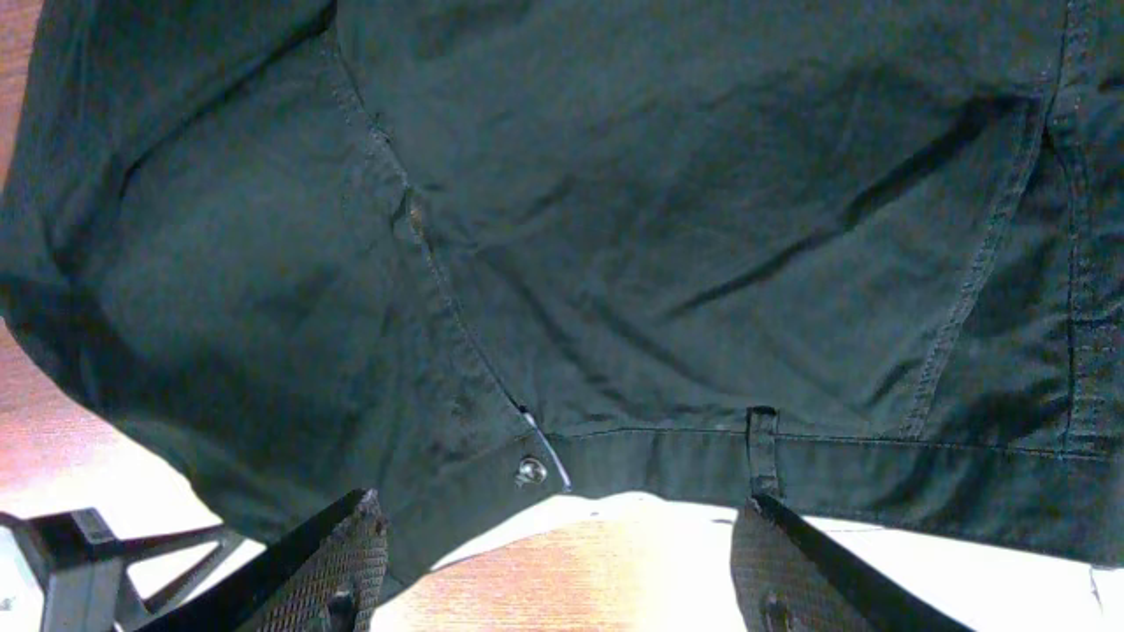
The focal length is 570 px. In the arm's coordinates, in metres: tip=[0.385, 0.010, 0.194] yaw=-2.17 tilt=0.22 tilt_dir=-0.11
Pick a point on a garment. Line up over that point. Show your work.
Garment: at (462, 255)
Going straight down, the gripper lands at: (601, 293)
Offset right in the image ≈ -0.073 m
Offset up in the image ≈ 0.017 m
Image right, in the arm's axes = (cos(yaw), sin(yaw)) = (cos(-2.17), sin(-2.17)) = (-0.564, -0.826)
Image up, in the arm's axes = (-sin(yaw), cos(yaw)) = (0.826, -0.564)
Move = offset right × image right + offset up × image up = -0.073 × (-0.564, -0.826) + 0.017 × (0.826, -0.564) = (0.055, 0.051) m
Goal = tip + move = (0.385, 0.010) + (0.055, 0.051) = (0.440, 0.061) m
Distance to move = √(0.055² + 0.051²) = 0.075 m
Lined up before the move (within 0.02 m)? 0.075 ≥ 0.02, so no
